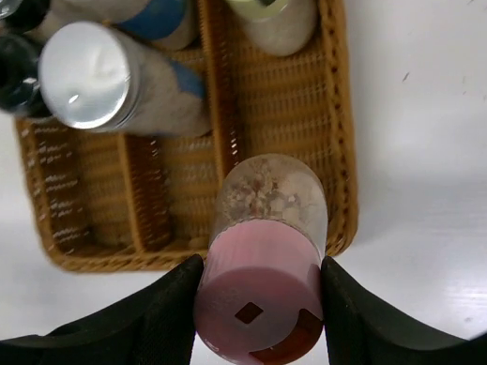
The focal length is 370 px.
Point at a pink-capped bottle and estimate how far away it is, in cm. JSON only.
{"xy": [263, 284], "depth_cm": 11.3}
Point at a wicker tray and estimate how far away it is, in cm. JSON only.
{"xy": [341, 134], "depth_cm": 27.6}
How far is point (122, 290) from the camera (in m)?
0.41
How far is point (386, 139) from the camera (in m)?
0.33
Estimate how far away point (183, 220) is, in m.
0.37
